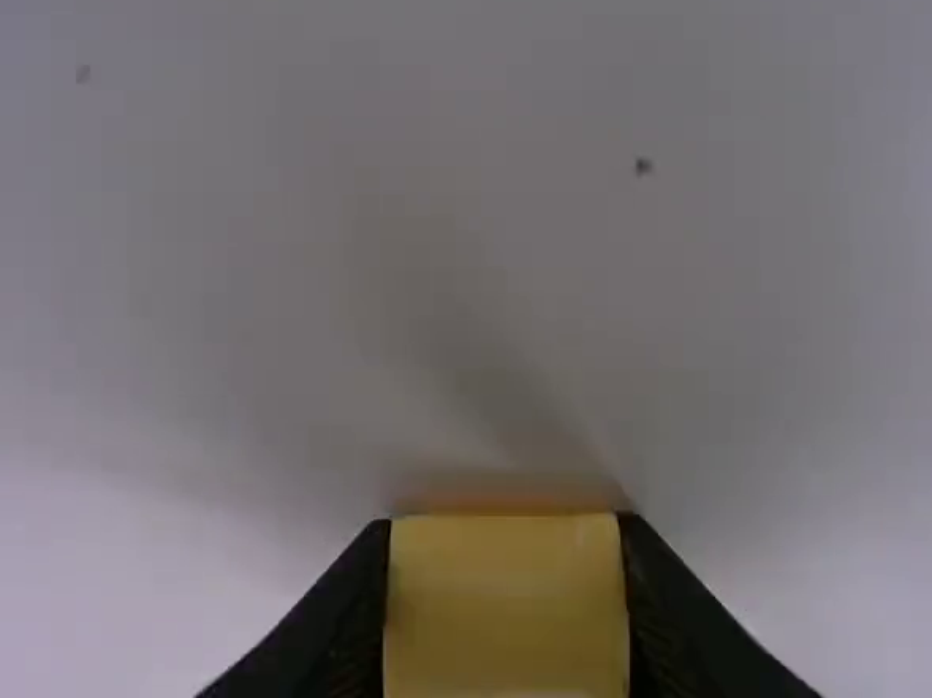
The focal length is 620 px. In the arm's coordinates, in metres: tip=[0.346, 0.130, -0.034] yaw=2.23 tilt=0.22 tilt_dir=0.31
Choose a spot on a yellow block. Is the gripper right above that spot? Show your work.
Yellow block: pixel (507, 611)
Spot straight below the gripper: (512, 552)
Gap right in the picture: about 0.001 m
Gap up in the picture: about 0.006 m, ignoring height (the point only appears below the landing spot because of the viewpoint)
Picture right, in the arm's axes = (cos(yaw), sin(yaw)) = (cos(2.23), sin(2.23)) = (-0.612, 0.790)
Picture up, in the arm's axes = (-sin(yaw), cos(yaw)) = (-0.790, -0.612)
Move = gap right * picture right + gap up * picture up = 0.001 * (-0.612, 0.790) + 0.006 * (-0.790, -0.612) = (-0.005, -0.003) m
Goal = tip + move = (0.346, 0.130) + (-0.005, -0.003) = (0.341, 0.127) m
Distance to move = sqrt((-0.005)^2 + (-0.003)^2) = 0.006 m
Lined up (within 0.02 m)? 0.006 < 0.02, so yes
